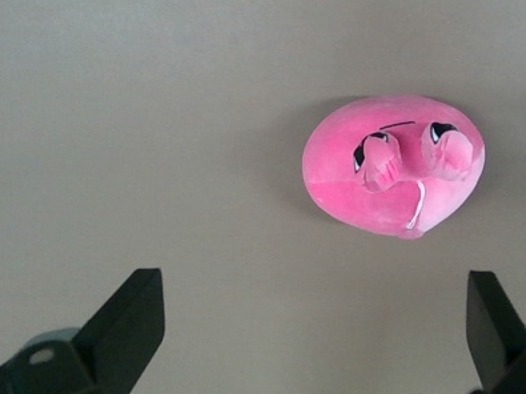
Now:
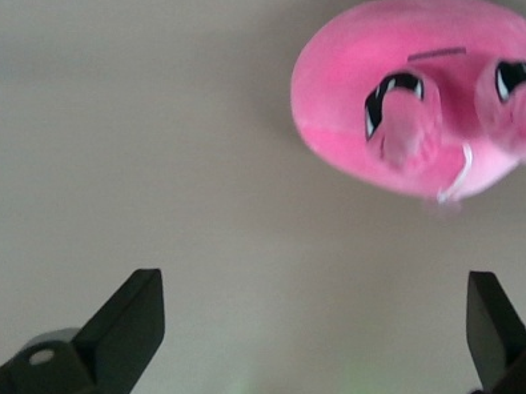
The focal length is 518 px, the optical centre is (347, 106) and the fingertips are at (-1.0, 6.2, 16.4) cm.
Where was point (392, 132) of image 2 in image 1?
[369, 162]
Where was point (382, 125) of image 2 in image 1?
[364, 162]
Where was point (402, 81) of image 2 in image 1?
[375, 134]
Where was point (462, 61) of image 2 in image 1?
[413, 128]
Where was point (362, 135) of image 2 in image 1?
[353, 176]
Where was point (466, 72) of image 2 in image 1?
[415, 133]
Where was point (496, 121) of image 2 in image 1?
[433, 157]
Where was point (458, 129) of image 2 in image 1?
[413, 171]
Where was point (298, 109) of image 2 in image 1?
[309, 172]
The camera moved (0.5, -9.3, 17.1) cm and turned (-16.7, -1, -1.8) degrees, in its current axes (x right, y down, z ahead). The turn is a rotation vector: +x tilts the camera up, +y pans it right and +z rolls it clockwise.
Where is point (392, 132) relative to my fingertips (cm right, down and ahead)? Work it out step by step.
Same point in image 1: (369, 162)
Lens distortion: small
Corrected for the turn = (369, 162) rotated by (16.7, 1, 1.8) degrees = (379, 11)
Disparity in y = 11 - 132 = -121 px
Pixels from centre = 11 - 106 = -95 px
Depth = (focal length * move down - pixels from centre * move ahead) / disparity = (518 * (-9.3) - (-95) * 17.1) / (-121) = (-4817.4 - (-1624.5)) / (-121) = -3192.9 / (-121) = 26.4 cm
Right of the camera = (x - centre x) * depth / focal length = (392 - 347) * 26.4 / 518 = 2.3 cm
Down from the camera = (y - centre y) * depth / focal length = (132 - 106) * 26.4 / 518 = 1.3 cm
Offset = (right, down, depth) - fingertips = (2.3, 1.3, 26.4) - (-1.0, 6.2, 16.4) = (3.3, -4.9, 10.0) cm
Between the fingers? no
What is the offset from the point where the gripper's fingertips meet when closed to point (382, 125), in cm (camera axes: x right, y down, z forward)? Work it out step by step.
Same point in image 1: (364, 162)
Lens distortion: small
Corrected for the turn = (364, 162) rotated by (16.7, 1, 1.8) degrees = (374, 10)
Disparity in y = 10 - 125 = -115 px
Pixels from centre = 10 - 106 = -96 px
Depth = (focal length * move down - pixels from centre * move ahead) / disparity = (518 * (-9.3) - (-96) * 17.1) / (-115) = (-4817.4 - (-1641.6)) / (-115) = -3175.8 / (-115) = 27.6 cm
Right of the camera = (x - centre x) * depth / focal length = (382 - 347) * 27.6 / 518 = 1.9 cm
Down from the camera = (y - centre y) * depth / focal length = (125 - 106) * 27.6 / 518 = 1.0 cm
Offset = (right, down, depth) - fingertips = (1.9, 1.0, 27.6) - (-1.0, 6.2, 16.4) = (2.9, -5.2, 11.2) cm
Between the fingers? no
